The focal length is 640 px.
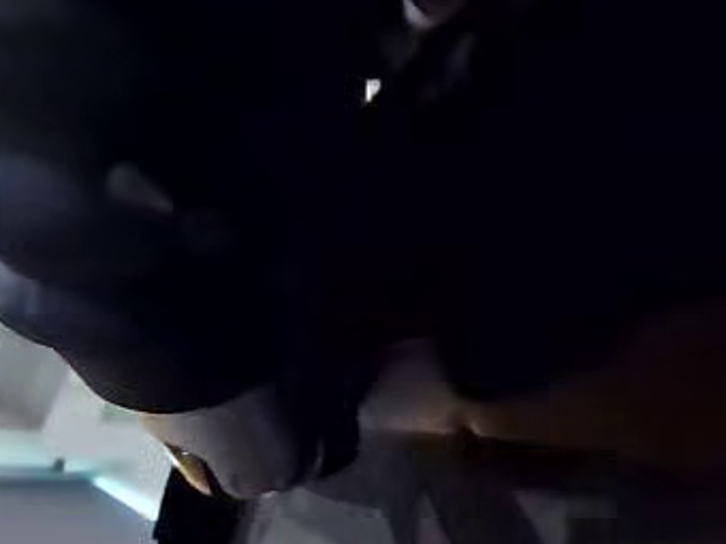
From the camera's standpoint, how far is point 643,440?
63mm

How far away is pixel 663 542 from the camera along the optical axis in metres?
0.06

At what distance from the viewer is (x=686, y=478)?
0.06m

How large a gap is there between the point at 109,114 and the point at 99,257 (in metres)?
0.01

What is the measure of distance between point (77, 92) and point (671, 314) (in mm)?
53

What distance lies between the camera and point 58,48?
0.04m

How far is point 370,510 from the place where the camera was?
0.09 meters

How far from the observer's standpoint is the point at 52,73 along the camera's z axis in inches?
1.78

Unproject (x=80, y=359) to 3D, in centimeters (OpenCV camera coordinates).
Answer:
(-2.3, 0.8, 5.8)

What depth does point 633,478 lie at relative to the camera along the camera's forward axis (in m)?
0.06

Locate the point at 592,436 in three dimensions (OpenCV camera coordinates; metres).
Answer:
(0.025, 0.018, 0.067)

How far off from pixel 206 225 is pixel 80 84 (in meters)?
0.01

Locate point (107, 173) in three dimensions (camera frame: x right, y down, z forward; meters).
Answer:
(-0.017, -0.006, 0.049)

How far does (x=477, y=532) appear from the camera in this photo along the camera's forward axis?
7.5 centimetres

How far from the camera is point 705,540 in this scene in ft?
0.18
